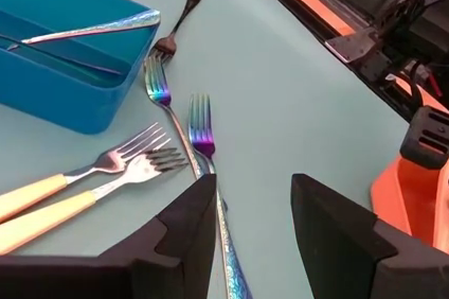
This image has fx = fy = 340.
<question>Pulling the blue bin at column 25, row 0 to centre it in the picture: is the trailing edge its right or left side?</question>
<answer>Left.</answer>
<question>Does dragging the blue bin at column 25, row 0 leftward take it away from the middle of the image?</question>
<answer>Yes.</answer>
